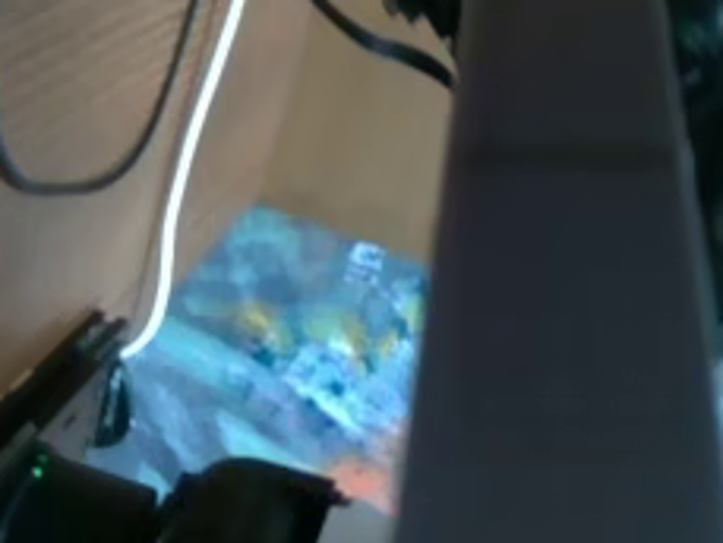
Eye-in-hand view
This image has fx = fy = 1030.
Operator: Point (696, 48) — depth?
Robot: Roughly 0.304 m.
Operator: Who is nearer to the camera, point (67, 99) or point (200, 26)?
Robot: Point (67, 99).
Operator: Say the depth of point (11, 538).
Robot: Roughly 0.461 m.
